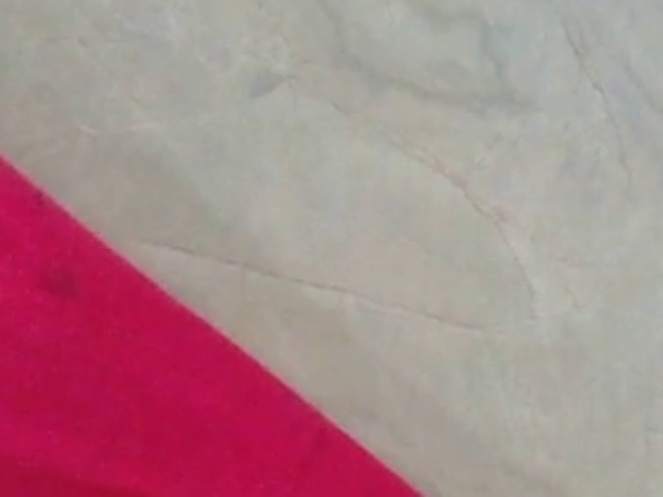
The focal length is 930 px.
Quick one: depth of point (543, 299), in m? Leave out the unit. 0.27
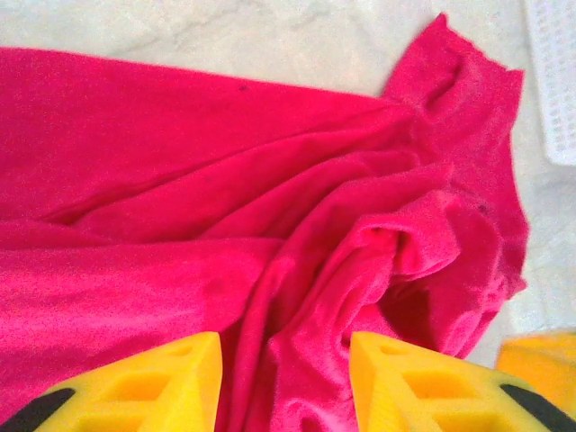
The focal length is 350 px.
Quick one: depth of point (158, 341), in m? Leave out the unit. 0.17
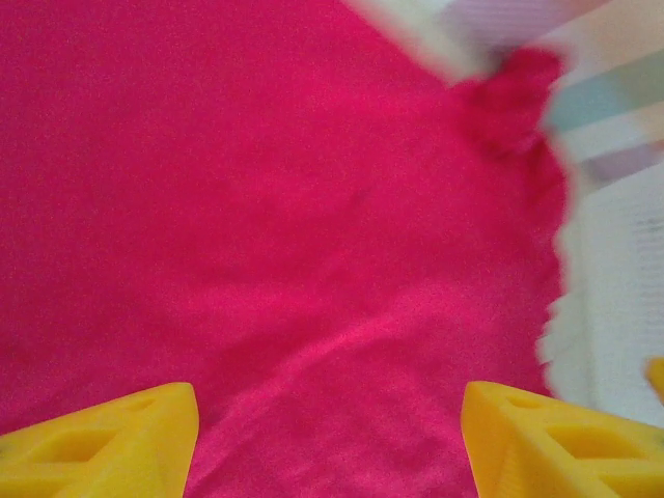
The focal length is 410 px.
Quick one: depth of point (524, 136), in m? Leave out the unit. 0.41
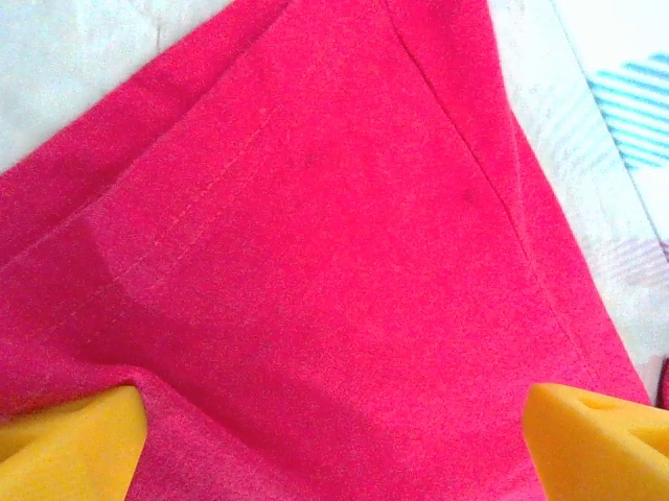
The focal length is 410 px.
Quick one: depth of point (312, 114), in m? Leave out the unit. 0.12
